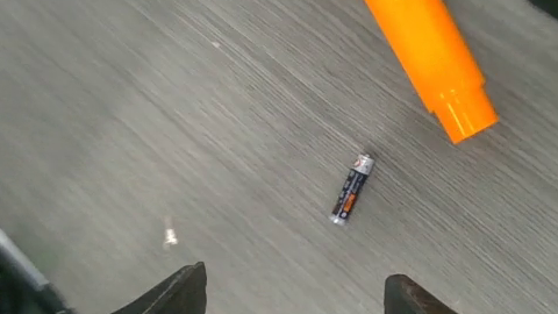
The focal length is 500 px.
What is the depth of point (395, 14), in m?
0.25
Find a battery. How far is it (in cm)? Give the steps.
Position in the image: (363, 165)
Opposite edges: (336, 223), (367, 154)
Apparent size = √((367 - 336)² + (223 - 154)²) = 76 px
Real size ≈ 4.3 cm
Distance = focal length × real size / apparent size = 500 × 4.3 / 76 = 28.3 cm
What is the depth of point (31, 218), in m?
0.38
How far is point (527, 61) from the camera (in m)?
0.26
